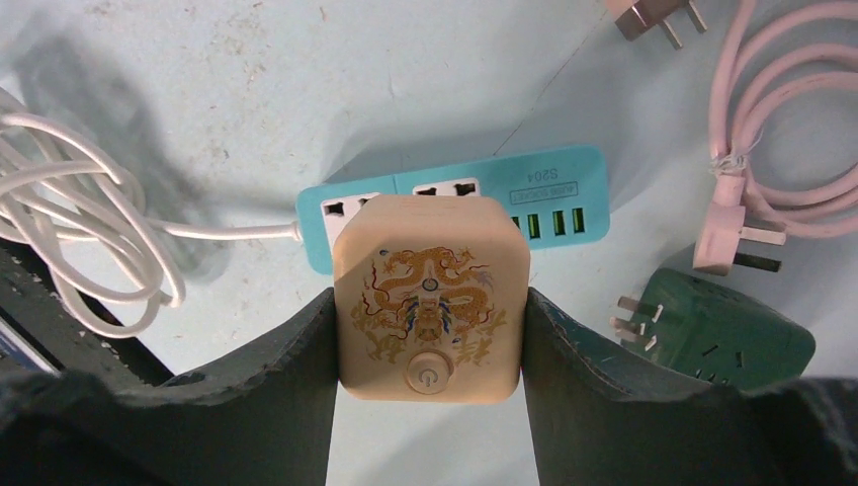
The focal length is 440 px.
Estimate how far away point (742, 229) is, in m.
0.21
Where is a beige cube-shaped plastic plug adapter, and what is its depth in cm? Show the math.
Location: (430, 250)
Edges: (334, 295), (526, 301)
Size in the image = sqrt((526 - 334)^2 + (301 - 295)^2) = 192 px
Physical size: about 5.4 cm
Depth = focal length * physical size / size in the image = 440 * 5.4 / 192 = 12.4 cm
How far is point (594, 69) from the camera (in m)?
0.23
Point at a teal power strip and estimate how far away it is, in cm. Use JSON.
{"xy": [546, 184], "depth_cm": 21.3}
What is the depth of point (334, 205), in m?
0.23
